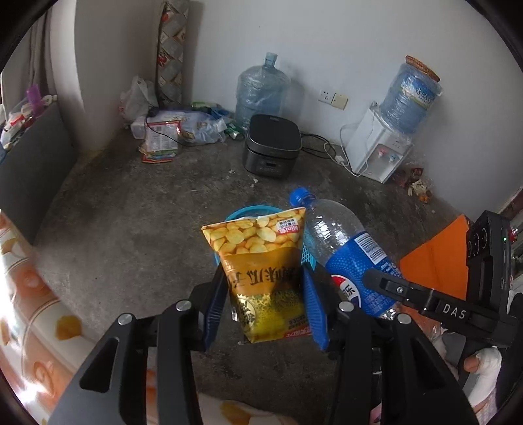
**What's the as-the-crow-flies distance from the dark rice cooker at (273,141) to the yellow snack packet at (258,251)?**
0.743 m

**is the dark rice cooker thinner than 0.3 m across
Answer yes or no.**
yes

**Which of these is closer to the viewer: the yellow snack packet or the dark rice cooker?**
the yellow snack packet

